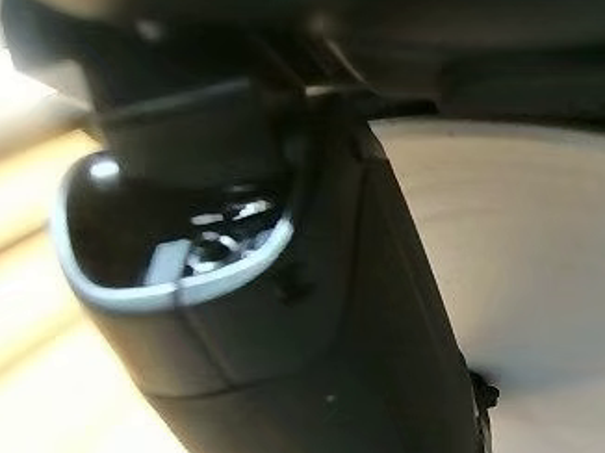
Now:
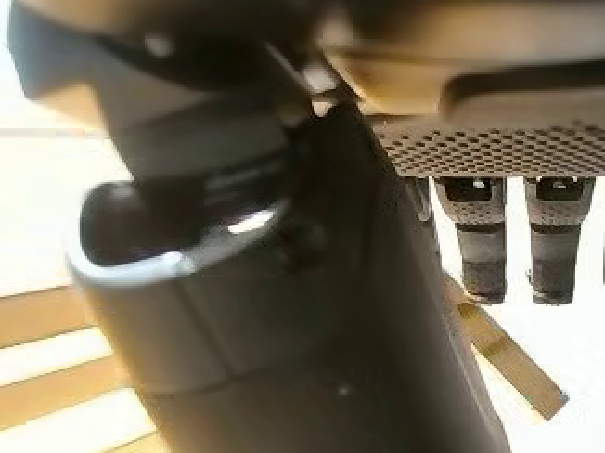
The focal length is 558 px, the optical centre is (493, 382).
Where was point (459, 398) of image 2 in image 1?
moved
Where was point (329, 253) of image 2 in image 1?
on the gripper
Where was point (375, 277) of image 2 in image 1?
on the gripper
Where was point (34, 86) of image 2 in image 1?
on the gripper
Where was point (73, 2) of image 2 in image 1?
on the gripper
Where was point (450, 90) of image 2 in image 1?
on the gripper
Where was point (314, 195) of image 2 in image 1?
on the gripper
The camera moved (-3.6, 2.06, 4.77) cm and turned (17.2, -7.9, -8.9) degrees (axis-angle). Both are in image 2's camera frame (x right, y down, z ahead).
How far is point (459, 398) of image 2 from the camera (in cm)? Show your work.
In image 1: it moved, so can't triangulate
Depth by eye ≈ 7.1 cm
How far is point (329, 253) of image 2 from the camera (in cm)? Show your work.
In image 1: it moves with the camera, so can't triangulate
Depth by eye ≈ 5.4 cm
